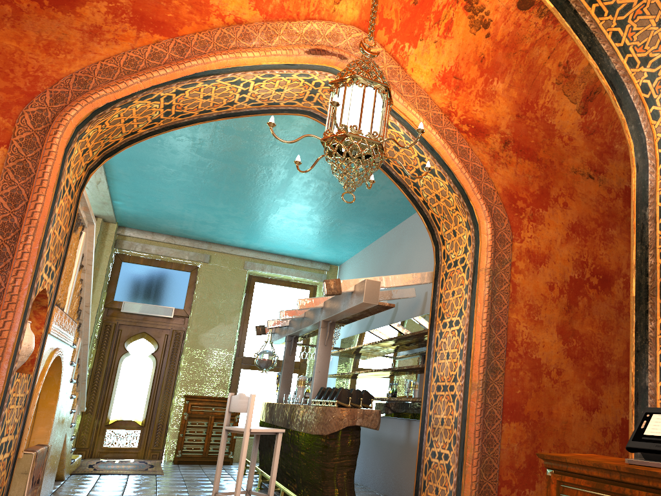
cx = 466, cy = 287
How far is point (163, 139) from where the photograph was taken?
7.06 meters

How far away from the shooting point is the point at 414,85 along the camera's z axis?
5.48 m

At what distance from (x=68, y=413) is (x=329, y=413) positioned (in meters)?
3.59

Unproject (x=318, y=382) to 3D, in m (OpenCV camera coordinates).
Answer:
(-1.85, 1.23, 7.11)

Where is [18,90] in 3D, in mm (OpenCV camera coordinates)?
(-3210, -1408, 3939)

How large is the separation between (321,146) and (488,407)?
13.1 feet

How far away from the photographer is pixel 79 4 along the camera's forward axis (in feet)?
13.8

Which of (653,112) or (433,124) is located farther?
(433,124)

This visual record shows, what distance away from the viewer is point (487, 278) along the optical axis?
5.51 metres

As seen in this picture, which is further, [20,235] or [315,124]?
[315,124]

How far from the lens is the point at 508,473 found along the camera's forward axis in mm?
5368

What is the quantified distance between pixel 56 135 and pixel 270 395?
8.71 meters

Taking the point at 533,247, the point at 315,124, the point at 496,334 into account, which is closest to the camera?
the point at 496,334

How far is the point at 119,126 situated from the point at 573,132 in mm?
4590

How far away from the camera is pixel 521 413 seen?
5.55 meters

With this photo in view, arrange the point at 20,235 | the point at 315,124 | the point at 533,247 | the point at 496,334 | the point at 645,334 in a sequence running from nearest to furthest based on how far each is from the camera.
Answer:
the point at 645,334
the point at 20,235
the point at 496,334
the point at 533,247
the point at 315,124

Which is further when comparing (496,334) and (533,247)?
(533,247)

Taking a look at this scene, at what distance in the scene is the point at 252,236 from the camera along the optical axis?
36.0 ft

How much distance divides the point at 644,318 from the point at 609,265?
9.83 ft

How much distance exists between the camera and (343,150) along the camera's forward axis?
415cm

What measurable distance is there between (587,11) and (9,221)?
414 cm

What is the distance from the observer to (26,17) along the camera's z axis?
4030 mm

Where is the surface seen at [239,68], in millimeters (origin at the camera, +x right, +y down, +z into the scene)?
(-1994, -1924, 4827)
